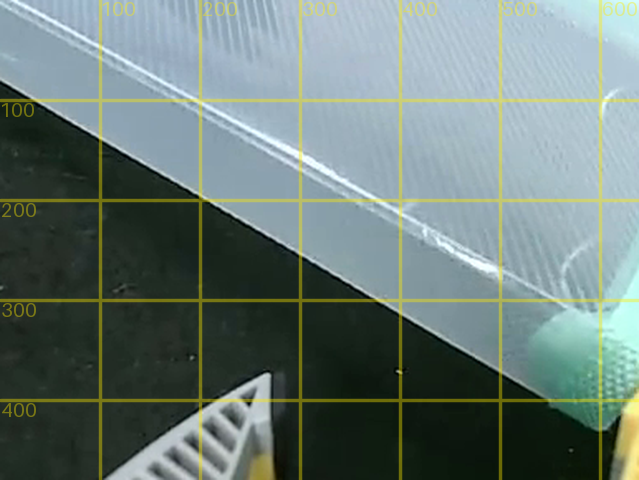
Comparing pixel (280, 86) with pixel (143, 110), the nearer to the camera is pixel (143, 110).
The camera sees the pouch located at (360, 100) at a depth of 191 mm.
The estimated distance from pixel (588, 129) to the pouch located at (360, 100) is 57 mm.
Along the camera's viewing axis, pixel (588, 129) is 187 mm out.
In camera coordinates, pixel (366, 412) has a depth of 172 mm.
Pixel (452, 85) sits 194 mm from the camera.
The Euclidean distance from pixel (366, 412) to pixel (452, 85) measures 86 mm.
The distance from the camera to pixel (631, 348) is 122 mm.
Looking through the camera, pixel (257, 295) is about 179 mm away.
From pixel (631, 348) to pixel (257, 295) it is 87 mm.
